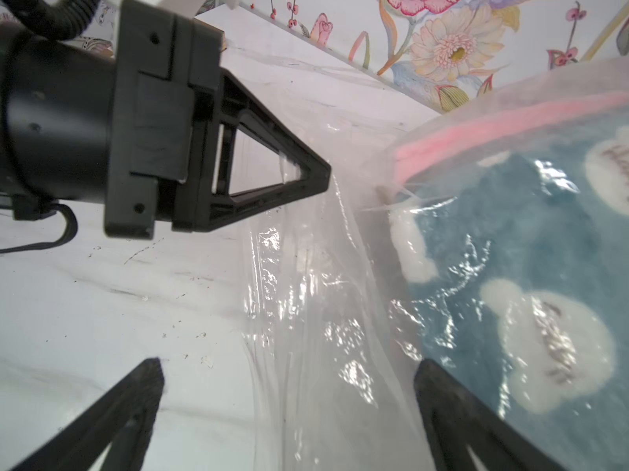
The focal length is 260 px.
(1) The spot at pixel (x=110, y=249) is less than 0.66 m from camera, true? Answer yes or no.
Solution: yes
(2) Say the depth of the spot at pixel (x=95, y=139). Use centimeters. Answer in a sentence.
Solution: The camera sees the spot at pixel (x=95, y=139) at a depth of 7.9 cm.
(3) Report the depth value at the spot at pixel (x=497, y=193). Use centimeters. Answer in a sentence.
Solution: In this image, the depth of the spot at pixel (x=497, y=193) is roughly 20.9 cm.
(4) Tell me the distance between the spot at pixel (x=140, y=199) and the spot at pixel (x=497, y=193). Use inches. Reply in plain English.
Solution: Straight-line distance, the spot at pixel (x=140, y=199) to the spot at pixel (x=497, y=193): 9.1 in.
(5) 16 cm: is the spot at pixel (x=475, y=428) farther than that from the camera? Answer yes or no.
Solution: no
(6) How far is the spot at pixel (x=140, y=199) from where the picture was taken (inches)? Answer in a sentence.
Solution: Relative to the camera, the spot at pixel (x=140, y=199) sits at a depth of 2.9 in.
